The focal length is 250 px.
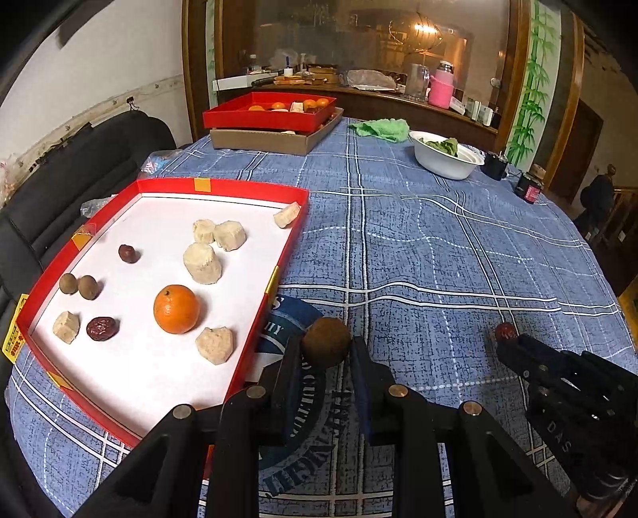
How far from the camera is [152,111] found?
893 mm

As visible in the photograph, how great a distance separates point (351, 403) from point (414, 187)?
1.017ft

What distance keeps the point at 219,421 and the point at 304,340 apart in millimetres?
58

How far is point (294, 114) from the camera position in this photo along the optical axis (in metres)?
0.36

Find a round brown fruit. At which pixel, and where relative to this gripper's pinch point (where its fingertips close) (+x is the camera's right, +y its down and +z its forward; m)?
[325,342], offset (0.003, -0.006, -0.017)

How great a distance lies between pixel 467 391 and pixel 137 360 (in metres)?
0.24

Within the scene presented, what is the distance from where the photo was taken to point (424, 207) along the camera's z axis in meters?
0.29

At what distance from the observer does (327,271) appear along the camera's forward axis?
20.8 centimetres

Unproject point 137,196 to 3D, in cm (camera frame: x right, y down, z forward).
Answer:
(-26.6, -12.5, 26.8)

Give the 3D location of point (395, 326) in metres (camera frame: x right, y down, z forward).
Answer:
(0.056, 0.033, 0.176)

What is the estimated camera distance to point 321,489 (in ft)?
0.34

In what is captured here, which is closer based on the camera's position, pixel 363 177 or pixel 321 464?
pixel 321 464

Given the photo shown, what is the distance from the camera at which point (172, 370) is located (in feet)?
0.45

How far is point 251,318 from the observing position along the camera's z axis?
17.1 cm

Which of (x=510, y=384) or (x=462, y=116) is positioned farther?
(x=462, y=116)

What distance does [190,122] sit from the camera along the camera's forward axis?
3.374 feet

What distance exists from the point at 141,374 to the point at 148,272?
0.10 metres

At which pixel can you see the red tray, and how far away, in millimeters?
(223,185), 257 millimeters

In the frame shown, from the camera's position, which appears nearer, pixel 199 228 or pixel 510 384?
pixel 510 384
